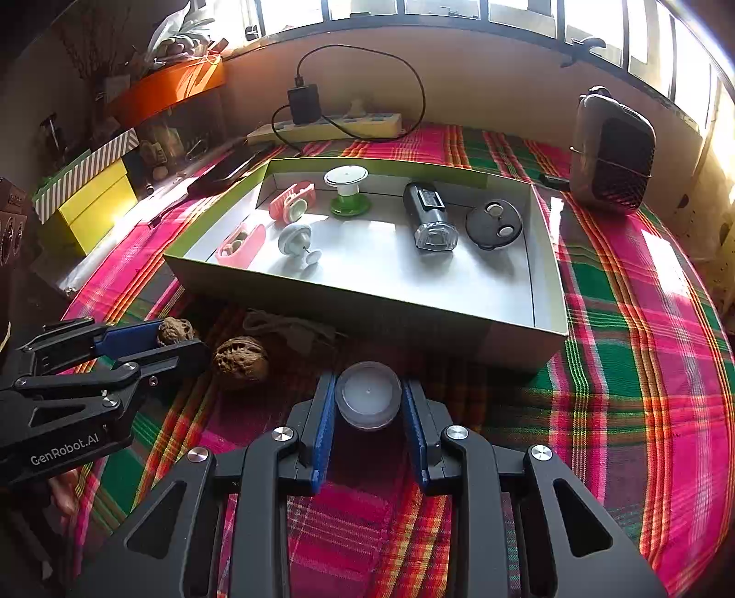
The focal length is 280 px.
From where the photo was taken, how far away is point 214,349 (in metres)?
0.15

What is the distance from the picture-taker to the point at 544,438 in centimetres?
10.3

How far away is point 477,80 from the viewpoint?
1.091ft

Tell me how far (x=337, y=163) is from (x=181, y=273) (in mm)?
156

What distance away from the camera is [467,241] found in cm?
18.9

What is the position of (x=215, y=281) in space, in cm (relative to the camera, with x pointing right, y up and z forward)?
(-9.1, 1.7, 15.4)

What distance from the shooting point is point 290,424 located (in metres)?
0.09

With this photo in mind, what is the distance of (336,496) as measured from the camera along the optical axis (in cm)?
9.9

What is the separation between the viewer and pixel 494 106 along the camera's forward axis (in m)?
0.36

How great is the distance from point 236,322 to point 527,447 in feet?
0.57

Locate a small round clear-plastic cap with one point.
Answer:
[369,395]

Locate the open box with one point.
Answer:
[368,298]

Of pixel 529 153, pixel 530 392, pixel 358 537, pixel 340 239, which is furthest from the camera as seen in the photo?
pixel 529 153

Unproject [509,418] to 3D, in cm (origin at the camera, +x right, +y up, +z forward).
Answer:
(6.7, -5.1, 11.2)

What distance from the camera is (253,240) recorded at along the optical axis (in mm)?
189

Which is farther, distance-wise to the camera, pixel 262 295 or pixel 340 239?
pixel 340 239

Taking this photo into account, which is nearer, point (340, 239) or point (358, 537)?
point (358, 537)

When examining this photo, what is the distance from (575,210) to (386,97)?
1.240ft

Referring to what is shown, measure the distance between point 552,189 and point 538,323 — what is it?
0.22 meters
